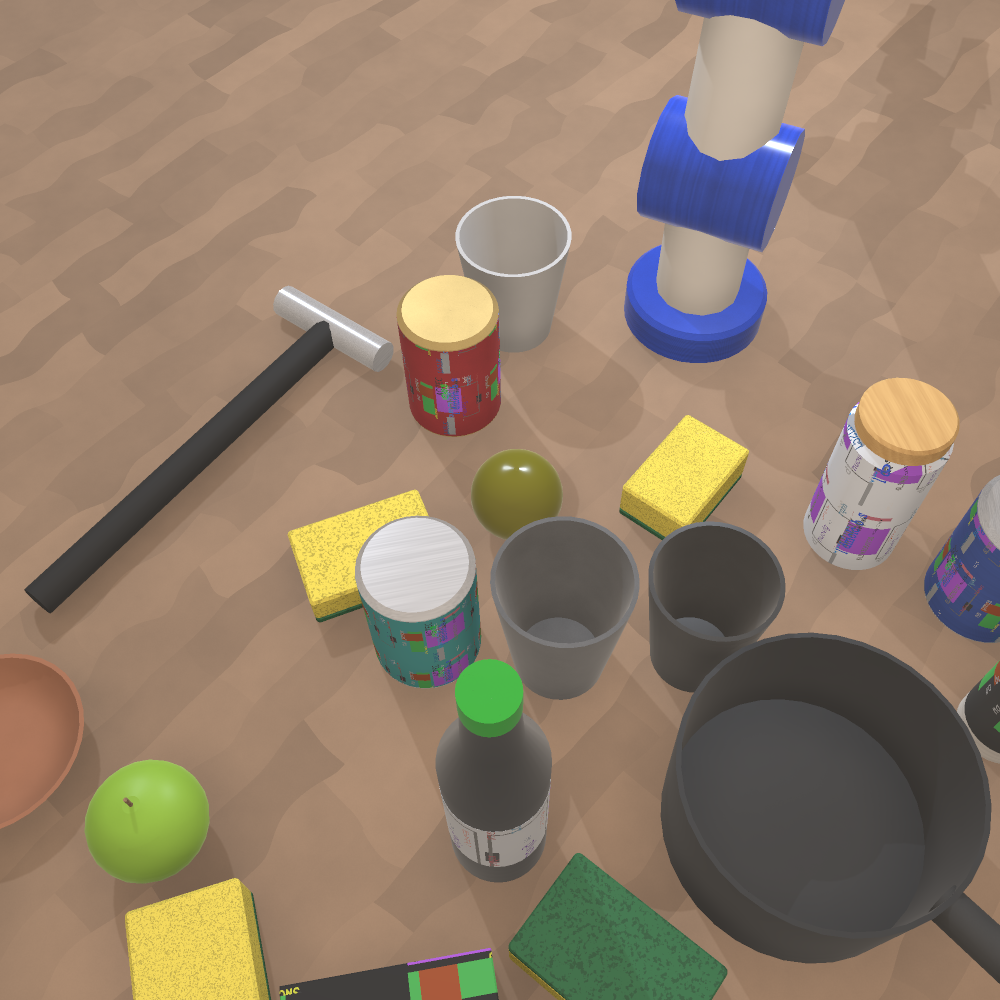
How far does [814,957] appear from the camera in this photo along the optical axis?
577 millimetres

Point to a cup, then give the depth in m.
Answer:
[709, 598], 0.694 m

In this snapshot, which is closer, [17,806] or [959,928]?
[959,928]

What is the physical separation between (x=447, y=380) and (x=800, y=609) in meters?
0.301

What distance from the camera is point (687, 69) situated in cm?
106.1

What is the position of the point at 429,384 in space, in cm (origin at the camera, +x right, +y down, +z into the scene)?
(-5.2, -8.5, 75.5)

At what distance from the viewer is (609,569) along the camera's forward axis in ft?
2.126

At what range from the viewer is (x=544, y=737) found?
0.527 meters

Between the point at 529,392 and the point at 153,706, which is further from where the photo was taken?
the point at 529,392

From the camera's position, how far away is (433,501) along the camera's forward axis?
777mm

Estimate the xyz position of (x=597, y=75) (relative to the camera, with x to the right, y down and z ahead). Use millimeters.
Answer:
(101, -439, 1058)

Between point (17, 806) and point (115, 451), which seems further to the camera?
point (115, 451)

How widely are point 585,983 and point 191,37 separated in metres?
1.013

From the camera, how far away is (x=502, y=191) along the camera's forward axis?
3.163ft

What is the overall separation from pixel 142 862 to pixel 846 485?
1.606 ft

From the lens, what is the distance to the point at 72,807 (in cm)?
65.5

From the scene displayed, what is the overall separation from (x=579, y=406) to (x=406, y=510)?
178mm

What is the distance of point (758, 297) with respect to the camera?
838 millimetres

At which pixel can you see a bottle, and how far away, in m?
(494,775), 0.488 m
